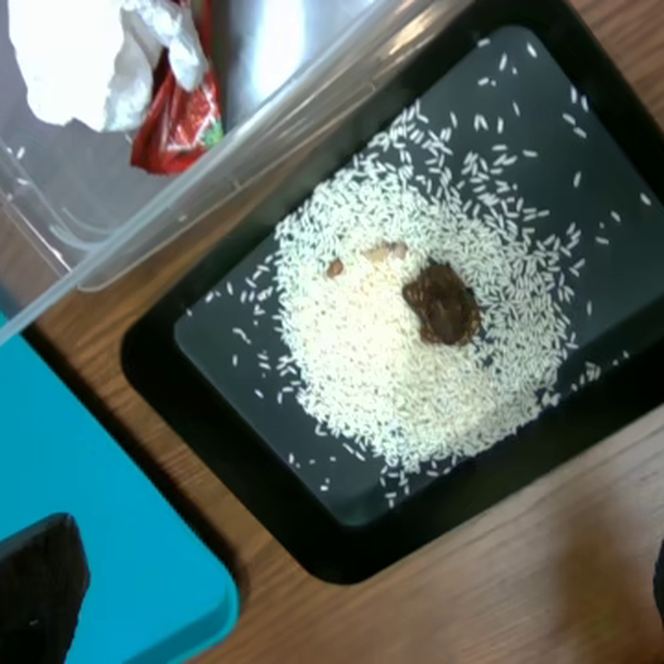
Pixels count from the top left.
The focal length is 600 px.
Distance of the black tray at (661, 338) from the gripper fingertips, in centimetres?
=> 25.4
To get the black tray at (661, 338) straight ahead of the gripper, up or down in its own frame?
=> down
